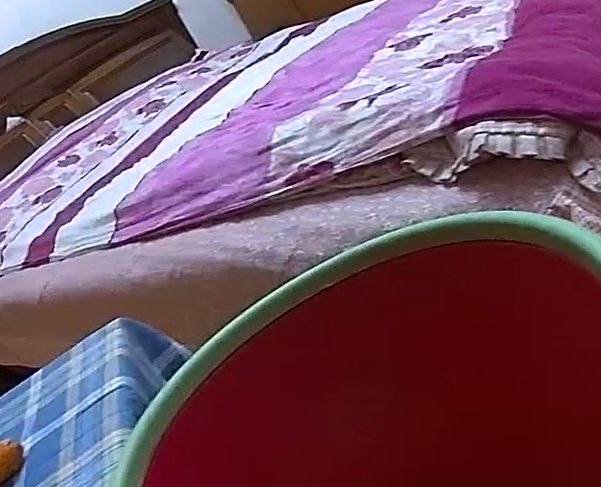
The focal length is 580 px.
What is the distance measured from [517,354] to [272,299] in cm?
13.7

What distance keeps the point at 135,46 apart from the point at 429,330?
2.80m

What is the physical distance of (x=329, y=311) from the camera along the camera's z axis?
12.47 inches

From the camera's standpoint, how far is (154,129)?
184.3 cm

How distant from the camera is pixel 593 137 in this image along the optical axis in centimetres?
50.0

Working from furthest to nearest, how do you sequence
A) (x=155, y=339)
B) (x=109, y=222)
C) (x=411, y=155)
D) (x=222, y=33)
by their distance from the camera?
(x=222, y=33) → (x=109, y=222) → (x=411, y=155) → (x=155, y=339)

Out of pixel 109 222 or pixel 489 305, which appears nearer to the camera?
pixel 489 305

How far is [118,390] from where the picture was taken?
37.9 centimetres

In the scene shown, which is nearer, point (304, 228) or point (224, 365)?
point (224, 365)

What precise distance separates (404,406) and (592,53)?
1.640ft

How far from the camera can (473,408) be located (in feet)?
1.09

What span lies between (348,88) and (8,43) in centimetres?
201.9

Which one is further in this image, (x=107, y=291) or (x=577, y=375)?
(x=107, y=291)

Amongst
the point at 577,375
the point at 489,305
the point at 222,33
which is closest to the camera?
the point at 577,375

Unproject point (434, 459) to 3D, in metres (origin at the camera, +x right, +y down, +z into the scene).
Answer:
(0.091, 0.142, 0.357)

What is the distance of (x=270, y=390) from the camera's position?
313mm

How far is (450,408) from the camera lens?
33.5 centimetres

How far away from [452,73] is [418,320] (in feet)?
1.39

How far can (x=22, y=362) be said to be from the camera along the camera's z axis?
1.55 meters

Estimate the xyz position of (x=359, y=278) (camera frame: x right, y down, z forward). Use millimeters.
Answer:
(32, 19, 311)

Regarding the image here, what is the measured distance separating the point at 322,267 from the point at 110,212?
902 millimetres

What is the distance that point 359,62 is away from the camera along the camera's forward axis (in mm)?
1128

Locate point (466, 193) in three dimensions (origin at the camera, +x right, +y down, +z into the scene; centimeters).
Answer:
(17.1, -5.7, 58.2)
